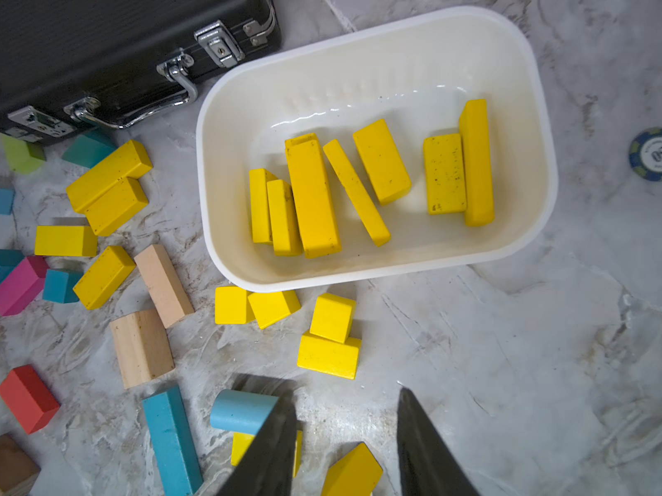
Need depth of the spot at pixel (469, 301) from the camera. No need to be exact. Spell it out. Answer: twenty-three centimetres
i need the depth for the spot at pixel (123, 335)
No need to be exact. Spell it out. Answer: twenty-seven centimetres
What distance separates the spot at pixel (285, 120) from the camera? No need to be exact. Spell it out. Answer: twenty-seven centimetres
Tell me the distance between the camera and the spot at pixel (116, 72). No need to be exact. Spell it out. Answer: twenty-six centimetres
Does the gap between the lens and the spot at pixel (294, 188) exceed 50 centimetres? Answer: no
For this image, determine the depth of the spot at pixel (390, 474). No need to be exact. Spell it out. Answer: twenty-four centimetres
